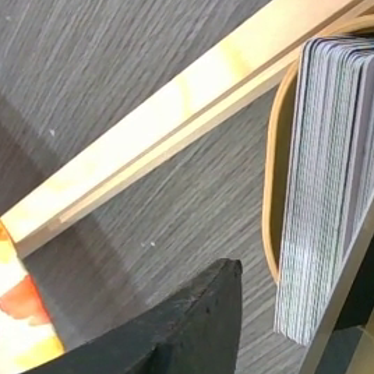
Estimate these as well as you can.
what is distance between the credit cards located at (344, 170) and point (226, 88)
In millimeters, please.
49 millimeters.
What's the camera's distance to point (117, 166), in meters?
0.217 meters.
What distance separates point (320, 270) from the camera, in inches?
6.2 inches.
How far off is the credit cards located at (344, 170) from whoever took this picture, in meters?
0.143 meters.
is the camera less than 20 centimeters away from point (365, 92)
Yes.
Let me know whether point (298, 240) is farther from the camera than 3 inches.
Yes.
